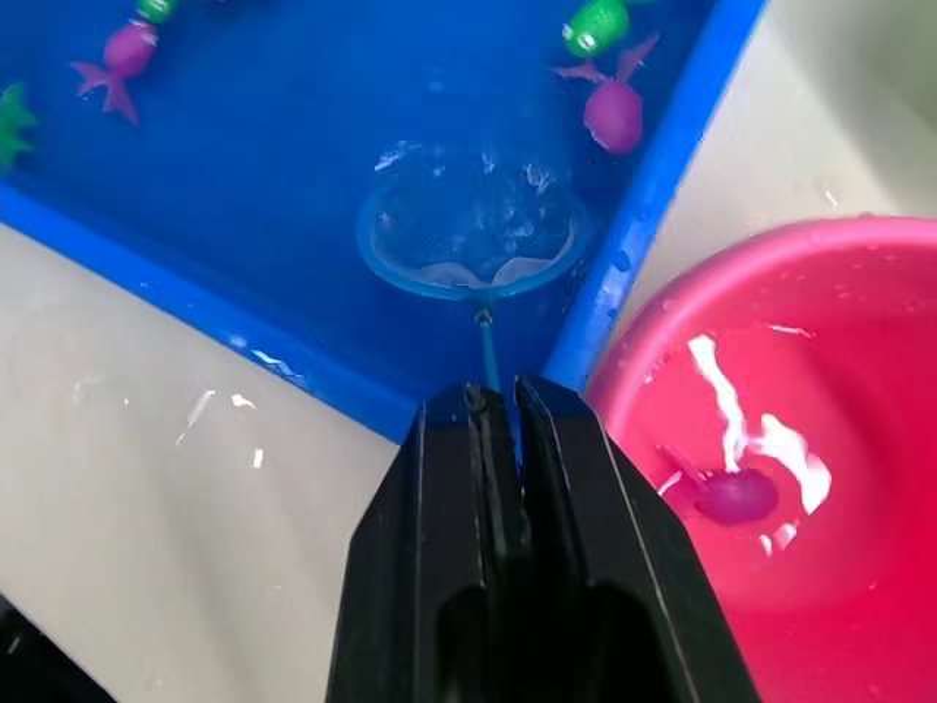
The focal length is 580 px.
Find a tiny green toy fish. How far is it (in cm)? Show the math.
Location: (18, 117)
Endpoints: (19, 82), (19, 154)
Apparent span = 154 - 82 = 72 px
Physical span: about 2.8 cm
Depth = focal length * physical span / apparent span = 580 * 2.8 / 72 = 22.6 cm
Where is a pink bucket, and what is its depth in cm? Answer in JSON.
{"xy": [782, 362], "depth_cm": 17.9}
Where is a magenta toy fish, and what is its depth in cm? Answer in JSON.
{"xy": [128, 50], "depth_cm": 22.0}
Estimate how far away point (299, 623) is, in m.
0.21
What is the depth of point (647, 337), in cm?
12.1
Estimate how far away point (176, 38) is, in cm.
22.5
